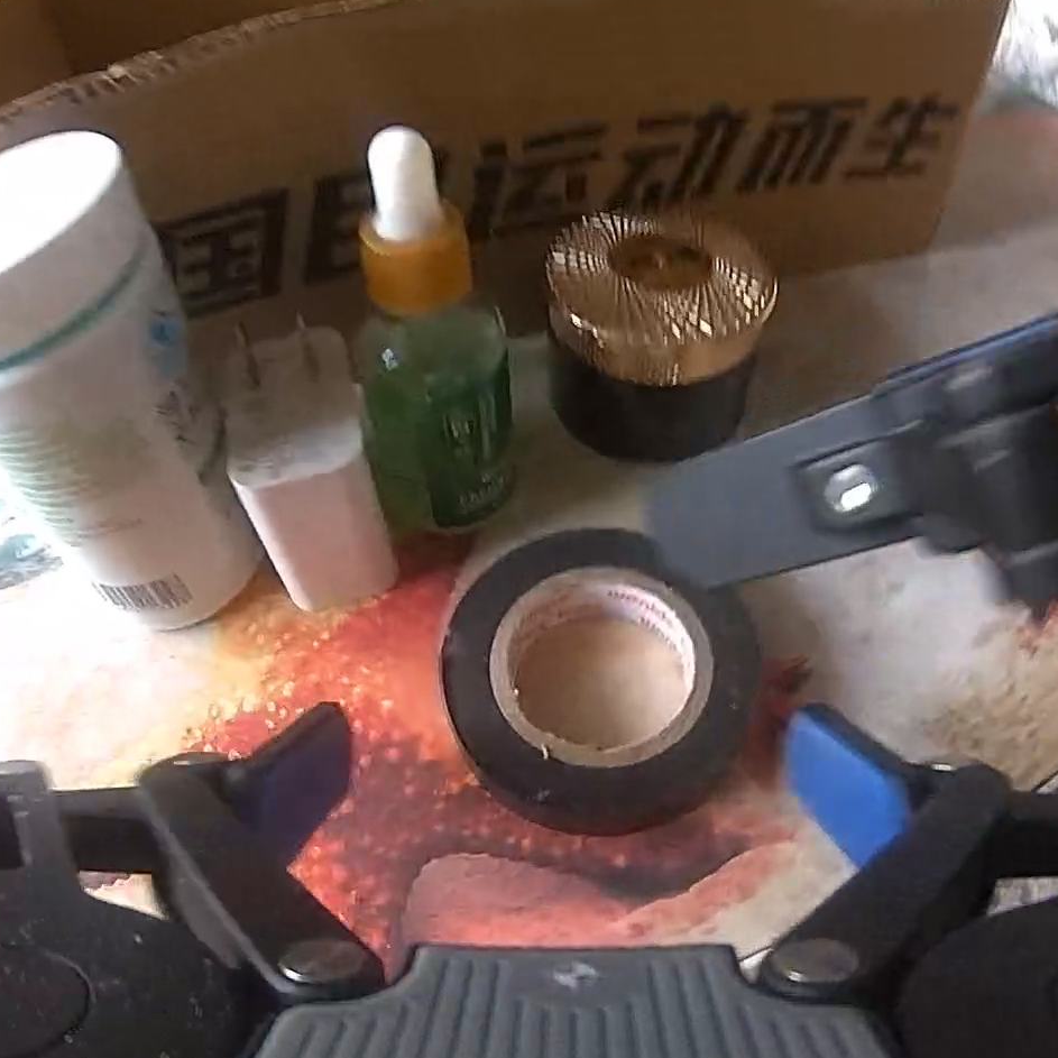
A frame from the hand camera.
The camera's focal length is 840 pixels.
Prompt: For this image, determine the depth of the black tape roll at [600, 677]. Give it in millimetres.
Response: That's 182 millimetres.

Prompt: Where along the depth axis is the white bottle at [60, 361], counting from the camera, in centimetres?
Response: That's 13 centimetres.

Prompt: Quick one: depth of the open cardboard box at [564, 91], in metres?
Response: Close to 0.19 metres.

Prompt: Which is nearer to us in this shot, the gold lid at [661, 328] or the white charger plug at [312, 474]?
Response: The nearer one is the white charger plug.

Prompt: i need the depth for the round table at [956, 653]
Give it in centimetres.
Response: Roughly 19 centimetres from the viewpoint.

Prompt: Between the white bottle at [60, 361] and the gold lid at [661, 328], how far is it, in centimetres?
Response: Around 13 centimetres.

